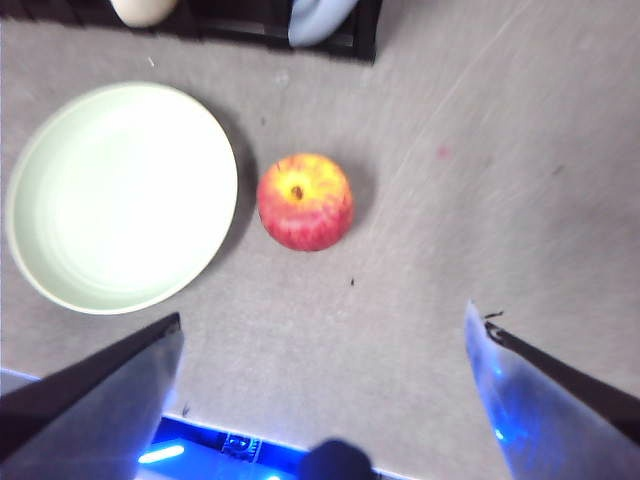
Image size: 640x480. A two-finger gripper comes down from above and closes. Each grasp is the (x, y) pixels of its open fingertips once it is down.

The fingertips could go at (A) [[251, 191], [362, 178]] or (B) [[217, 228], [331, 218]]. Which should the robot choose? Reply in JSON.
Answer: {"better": "A", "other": "finger_hits_object"}

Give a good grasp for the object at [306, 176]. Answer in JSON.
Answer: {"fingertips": [[257, 237], [360, 181]]}

